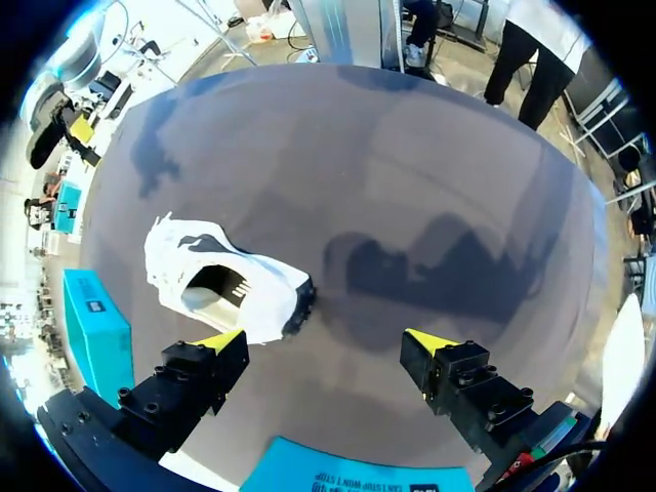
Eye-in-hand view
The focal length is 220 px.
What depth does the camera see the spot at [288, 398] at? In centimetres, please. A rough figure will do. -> 25 centimetres
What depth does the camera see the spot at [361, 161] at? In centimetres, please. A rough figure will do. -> 26 centimetres
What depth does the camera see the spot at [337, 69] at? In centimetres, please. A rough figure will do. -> 29 centimetres
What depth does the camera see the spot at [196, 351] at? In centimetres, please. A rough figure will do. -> 7 centimetres
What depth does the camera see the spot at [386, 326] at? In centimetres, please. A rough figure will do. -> 24 centimetres
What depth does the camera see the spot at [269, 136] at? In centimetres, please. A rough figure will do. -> 29 centimetres
